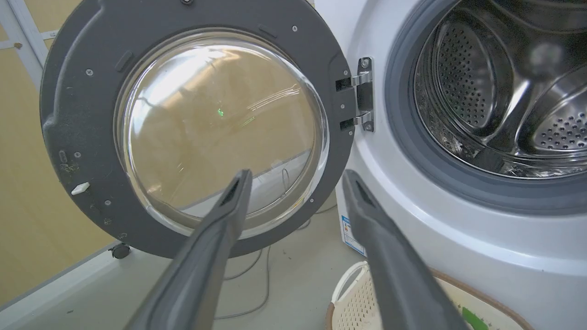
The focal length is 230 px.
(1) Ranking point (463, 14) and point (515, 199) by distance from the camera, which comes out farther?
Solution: point (463, 14)
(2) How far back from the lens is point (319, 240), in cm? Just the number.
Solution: 78.8
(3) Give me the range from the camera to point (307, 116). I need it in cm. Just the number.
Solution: 36.7
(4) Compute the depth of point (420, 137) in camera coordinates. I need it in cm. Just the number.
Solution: 41.7
